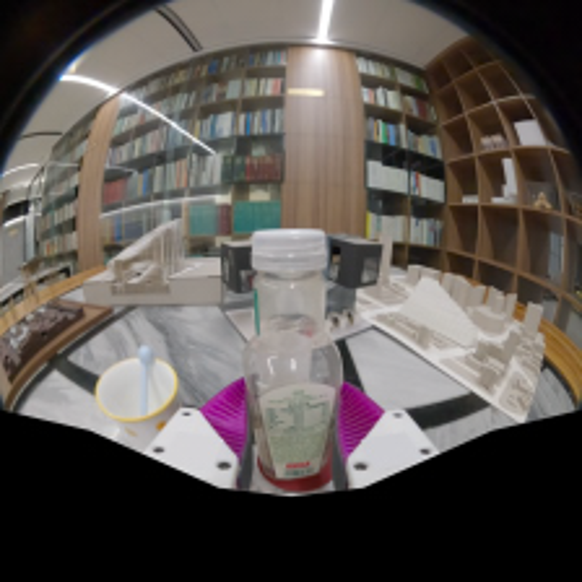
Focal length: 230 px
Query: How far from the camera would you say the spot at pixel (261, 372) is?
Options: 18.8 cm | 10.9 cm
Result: 10.9 cm
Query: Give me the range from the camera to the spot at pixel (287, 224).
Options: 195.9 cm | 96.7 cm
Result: 195.9 cm
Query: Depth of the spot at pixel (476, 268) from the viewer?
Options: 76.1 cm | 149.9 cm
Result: 149.9 cm
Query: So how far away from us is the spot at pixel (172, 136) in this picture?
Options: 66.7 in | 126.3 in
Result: 66.7 in
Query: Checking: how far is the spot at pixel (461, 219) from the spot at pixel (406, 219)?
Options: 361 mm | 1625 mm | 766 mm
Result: 766 mm
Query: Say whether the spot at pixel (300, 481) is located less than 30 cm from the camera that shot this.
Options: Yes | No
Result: Yes
